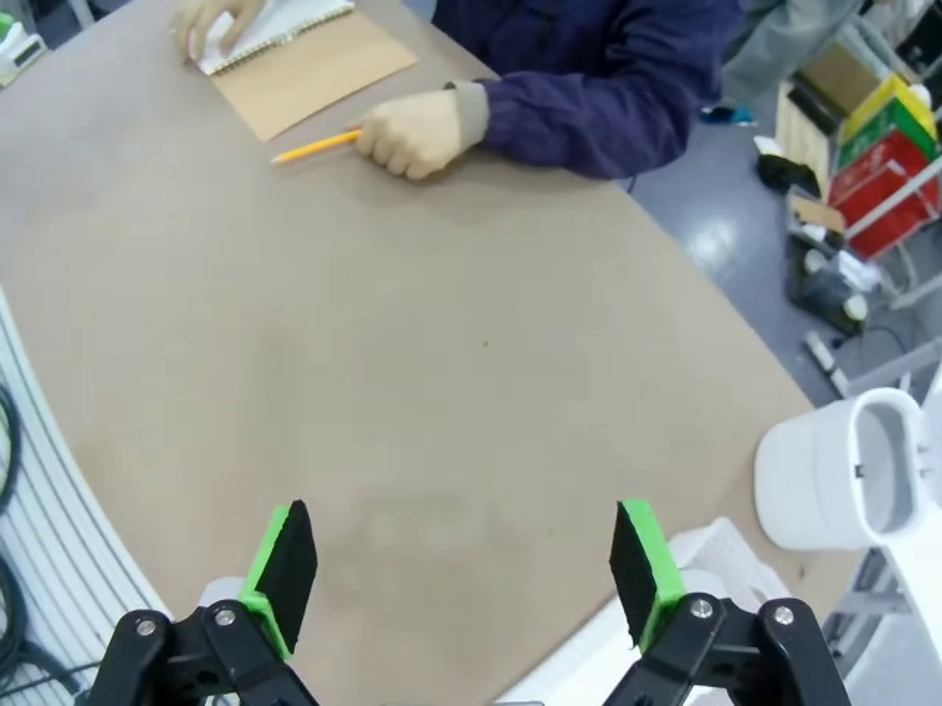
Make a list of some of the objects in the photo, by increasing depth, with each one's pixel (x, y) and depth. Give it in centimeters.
white plastic container: [844, 474], 33.9 cm
brown paper envelope: [277, 88], 51.7 cm
red box: [873, 177], 148.8 cm
cardboard box: [802, 209], 165.5 cm
cardboard box: [838, 74], 188.3 cm

